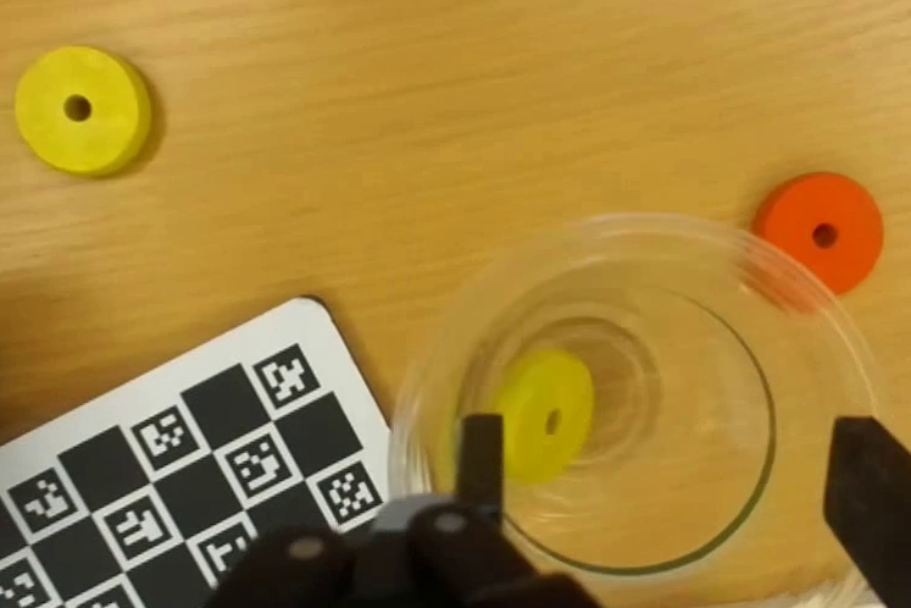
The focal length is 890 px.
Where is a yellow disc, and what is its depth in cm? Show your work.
Position in the image: (83, 100)
Edge pixels: (17, 89), (148, 133)
Apparent size = √((148 - 17)² + (133 - 89)²) = 138 px
Actual size ≈ 3.7 cm
Depth = focal length × actual size / apparent size = 890 × 3.7 / 138 = 23.9 cm
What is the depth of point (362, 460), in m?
0.270
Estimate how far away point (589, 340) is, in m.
0.261
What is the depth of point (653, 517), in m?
0.275
